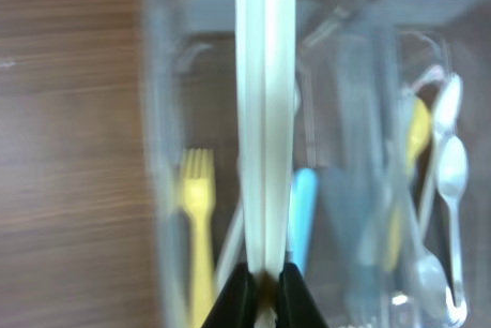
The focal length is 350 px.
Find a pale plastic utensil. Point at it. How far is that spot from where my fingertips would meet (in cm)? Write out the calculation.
Where the fingertips would meet: at (265, 279), depth ≈ 9.5 cm
Pale plastic utensil: at (447, 103), depth ≈ 33.0 cm
Ahead = object depth − fingertip depth = 33.0 − 9.5 = 23.5 cm
Right of the fingertips ≈ 17.1 cm
Down from the fingertips ≈ -8.4 cm
Total distance = √(ahead² + right² + down²) = √(23.5² + 17.1² + (-8.4)²) = 30.3 cm
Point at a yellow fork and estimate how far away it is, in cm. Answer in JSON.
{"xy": [198, 194], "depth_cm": 28.6}
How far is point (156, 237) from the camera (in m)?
0.280
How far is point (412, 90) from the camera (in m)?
0.325
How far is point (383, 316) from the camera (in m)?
0.319
